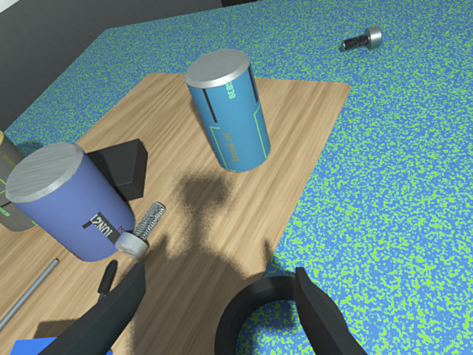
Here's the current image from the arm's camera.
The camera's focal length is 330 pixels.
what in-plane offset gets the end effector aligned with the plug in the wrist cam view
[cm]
11.9 centimetres left, then 8.2 centimetres down.
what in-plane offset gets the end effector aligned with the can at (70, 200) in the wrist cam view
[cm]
13.9 centimetres left, then 0.2 centimetres up.
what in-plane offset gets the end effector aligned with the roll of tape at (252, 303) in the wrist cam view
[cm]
2.0 centimetres right, then 7.0 centimetres down.
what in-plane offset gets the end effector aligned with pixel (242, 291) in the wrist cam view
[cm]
1.2 centimetres right, then 5.9 centimetres down.
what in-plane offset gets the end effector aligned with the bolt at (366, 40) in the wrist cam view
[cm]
18.9 centimetres right, then 16.7 centimetres up.
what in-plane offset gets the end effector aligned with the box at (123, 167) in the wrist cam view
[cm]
13.2 centimetres left, then 0.6 centimetres up.
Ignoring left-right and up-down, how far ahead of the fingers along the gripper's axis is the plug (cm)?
About 13.2 centimetres.
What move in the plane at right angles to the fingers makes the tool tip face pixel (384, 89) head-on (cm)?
19.1 centimetres right, then 9.7 centimetres up.
